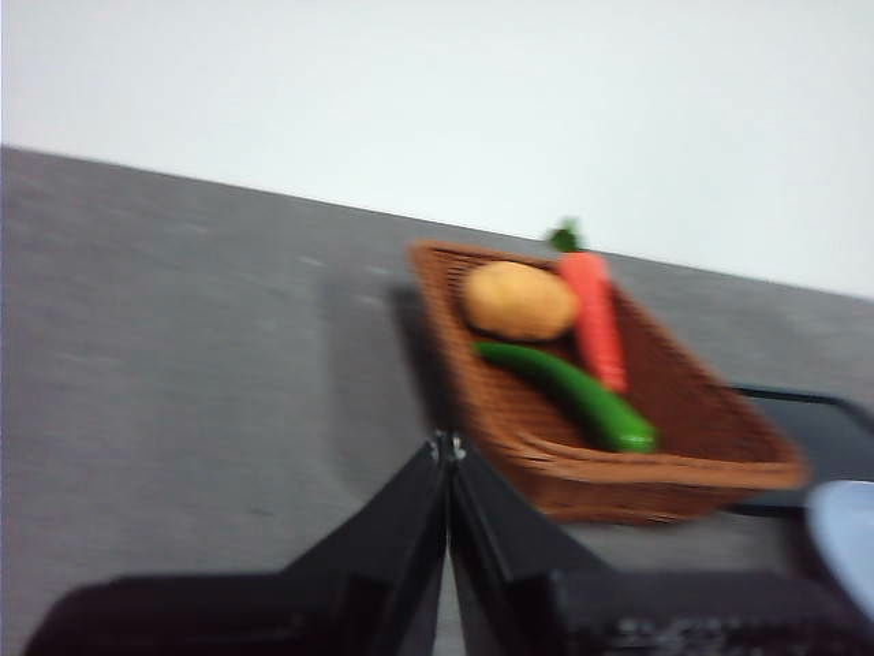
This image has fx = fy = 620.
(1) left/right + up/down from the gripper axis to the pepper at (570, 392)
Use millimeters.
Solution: right by 82 / down by 113
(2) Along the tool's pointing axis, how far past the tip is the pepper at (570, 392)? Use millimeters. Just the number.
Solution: 258
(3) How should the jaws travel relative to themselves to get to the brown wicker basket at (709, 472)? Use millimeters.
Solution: right by 133 / down by 106 / forward by 155
